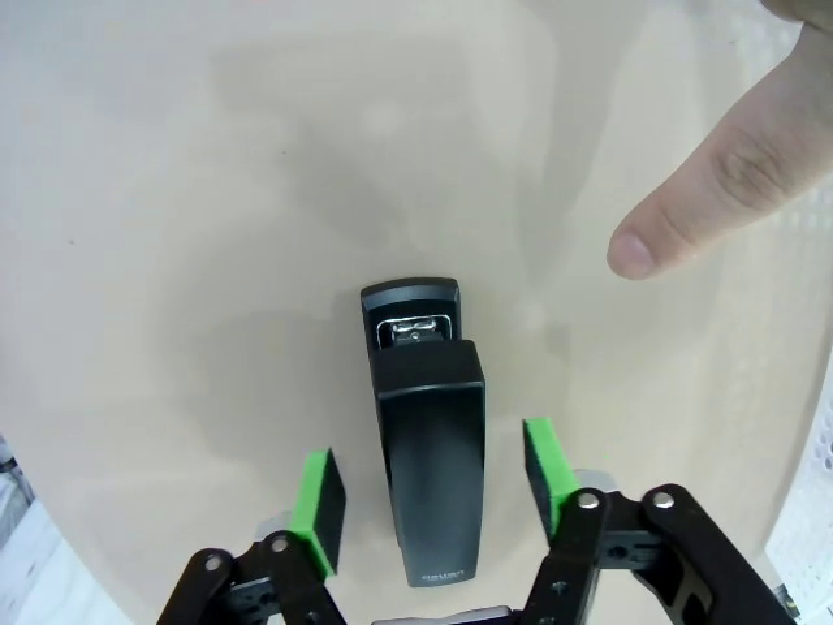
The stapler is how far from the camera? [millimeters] 121 millimeters
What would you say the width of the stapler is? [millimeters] 28 millimeters
